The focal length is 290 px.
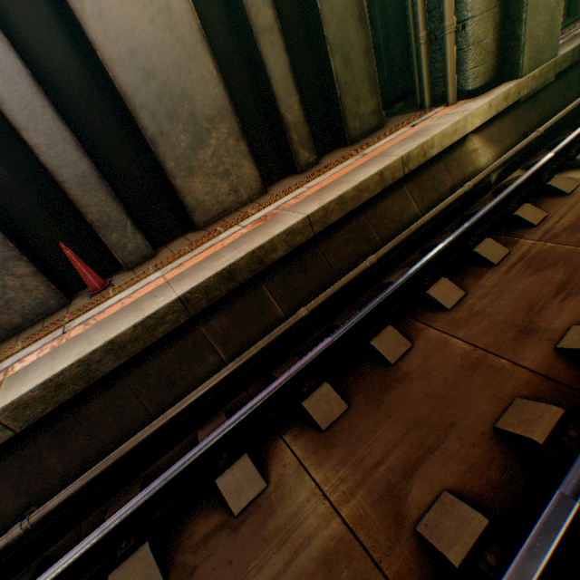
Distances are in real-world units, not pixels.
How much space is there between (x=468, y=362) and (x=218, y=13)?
20.3 feet

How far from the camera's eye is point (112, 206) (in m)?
4.36

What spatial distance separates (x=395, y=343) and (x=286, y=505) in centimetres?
187

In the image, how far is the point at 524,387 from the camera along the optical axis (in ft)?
8.13

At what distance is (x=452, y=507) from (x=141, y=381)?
10.5 feet

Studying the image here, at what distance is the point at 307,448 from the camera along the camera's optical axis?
2.71 metres

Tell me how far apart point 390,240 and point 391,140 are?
233 cm

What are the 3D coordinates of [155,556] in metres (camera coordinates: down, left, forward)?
(2.14, 1.08, 2.33)

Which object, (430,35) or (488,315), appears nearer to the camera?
(488,315)

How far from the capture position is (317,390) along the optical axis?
2.98 metres

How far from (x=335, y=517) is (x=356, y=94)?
23.2ft

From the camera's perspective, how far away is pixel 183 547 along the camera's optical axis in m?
2.41

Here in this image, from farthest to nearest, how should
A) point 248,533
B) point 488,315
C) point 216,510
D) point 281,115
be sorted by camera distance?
point 281,115
point 488,315
point 216,510
point 248,533

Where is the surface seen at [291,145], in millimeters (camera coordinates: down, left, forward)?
(-2804, -26, 5625)

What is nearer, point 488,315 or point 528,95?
point 488,315

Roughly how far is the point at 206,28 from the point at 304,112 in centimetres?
218

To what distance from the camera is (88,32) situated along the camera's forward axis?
3684mm

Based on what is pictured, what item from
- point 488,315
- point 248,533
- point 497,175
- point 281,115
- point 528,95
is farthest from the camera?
point 528,95

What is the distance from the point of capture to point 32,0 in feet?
11.8

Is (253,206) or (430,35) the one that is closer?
(253,206)

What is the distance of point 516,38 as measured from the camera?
5.64m

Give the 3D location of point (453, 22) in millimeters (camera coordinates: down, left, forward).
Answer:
(-4982, -3043, 5395)

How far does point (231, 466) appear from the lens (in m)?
2.65
